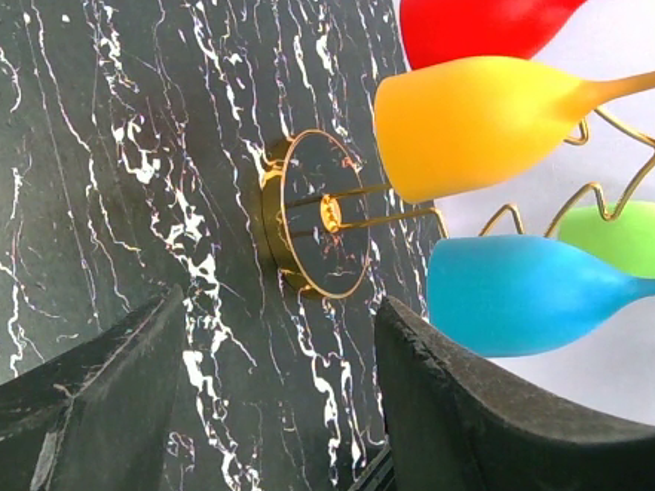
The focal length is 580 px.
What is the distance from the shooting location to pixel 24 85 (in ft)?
0.989

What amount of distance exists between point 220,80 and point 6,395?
15.89 inches

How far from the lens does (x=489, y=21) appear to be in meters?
0.389

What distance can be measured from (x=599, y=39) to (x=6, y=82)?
68.3 cm

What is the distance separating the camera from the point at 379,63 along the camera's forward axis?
730mm

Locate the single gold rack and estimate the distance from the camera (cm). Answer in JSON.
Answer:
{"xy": [318, 218], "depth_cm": 51.6}

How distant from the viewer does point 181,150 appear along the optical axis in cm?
40.3

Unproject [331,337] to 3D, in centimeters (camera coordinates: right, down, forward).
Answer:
(0.3, 8.6, 54.7)

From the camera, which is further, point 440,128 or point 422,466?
point 440,128

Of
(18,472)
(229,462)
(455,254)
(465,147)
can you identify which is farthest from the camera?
(229,462)

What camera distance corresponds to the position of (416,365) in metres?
0.100

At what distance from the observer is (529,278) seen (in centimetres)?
35.1

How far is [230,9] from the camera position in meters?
0.475

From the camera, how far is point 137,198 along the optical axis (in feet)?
1.190

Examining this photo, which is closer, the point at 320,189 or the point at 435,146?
the point at 435,146

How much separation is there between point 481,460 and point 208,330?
0.351 meters

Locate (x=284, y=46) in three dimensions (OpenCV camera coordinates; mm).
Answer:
(-41, -187, 540)

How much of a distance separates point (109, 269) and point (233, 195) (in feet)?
0.448
